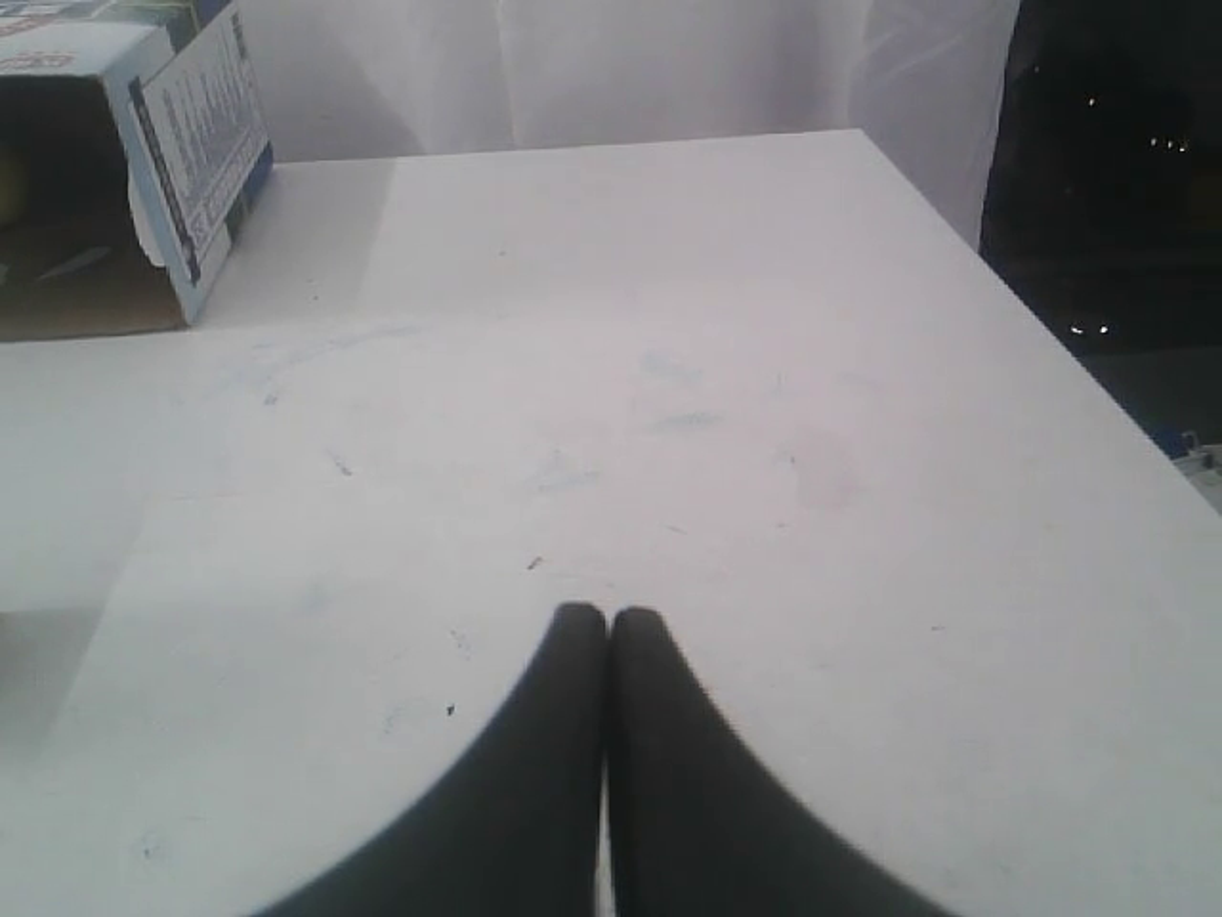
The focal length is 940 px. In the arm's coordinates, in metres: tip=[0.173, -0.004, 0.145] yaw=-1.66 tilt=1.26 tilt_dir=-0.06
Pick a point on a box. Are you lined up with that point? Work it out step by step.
Box: pixel (182, 115)
Going straight down, the gripper lands: below the image
Error right in the image ≈ -0.198 m
Error up in the image ≈ 0.358 m
Image right, in the arm's axes = (cos(yaw), sin(yaw)) = (cos(-1.66), sin(-1.66)) = (-0.089, -0.996)
Image up, in the arm's axes = (-sin(yaw), cos(yaw)) = (0.996, -0.089)
Move = error right · image right + error up · image up = -0.198 · (-0.089, -0.996) + 0.358 · (0.996, -0.089) = (0.374, 0.165) m
Target = tip + move = (0.173, -0.004) + (0.374, 0.165) = (0.547, 0.161) m
Distance to move = √(0.374² + 0.165²) = 0.409 m
Lined up (within 0.02 m)? 0.409 ≥ 0.02, so no
